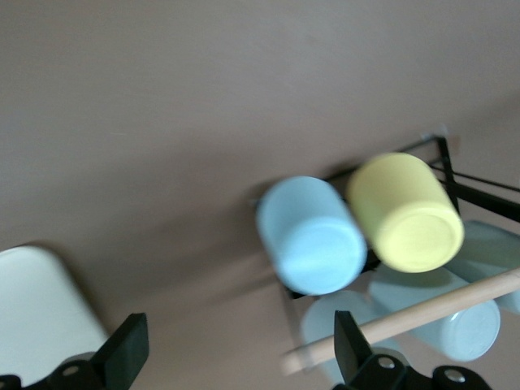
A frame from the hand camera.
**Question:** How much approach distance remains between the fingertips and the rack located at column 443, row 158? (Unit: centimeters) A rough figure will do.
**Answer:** around 21 centimeters

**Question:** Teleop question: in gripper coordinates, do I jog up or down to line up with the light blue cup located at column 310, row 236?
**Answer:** up

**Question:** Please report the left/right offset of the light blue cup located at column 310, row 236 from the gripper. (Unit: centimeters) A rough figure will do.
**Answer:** 4 centimeters to the right

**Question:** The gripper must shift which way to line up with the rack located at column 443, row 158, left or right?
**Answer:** right

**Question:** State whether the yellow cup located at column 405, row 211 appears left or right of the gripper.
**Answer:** right

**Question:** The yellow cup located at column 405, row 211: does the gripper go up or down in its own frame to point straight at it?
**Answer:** up

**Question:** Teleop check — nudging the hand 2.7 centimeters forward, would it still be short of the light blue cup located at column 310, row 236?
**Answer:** yes

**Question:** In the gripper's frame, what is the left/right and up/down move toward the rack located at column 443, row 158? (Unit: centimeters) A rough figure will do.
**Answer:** 22 centimeters to the right / 9 centimeters up

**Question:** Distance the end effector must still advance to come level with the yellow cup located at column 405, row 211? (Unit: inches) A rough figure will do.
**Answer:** around 2 inches

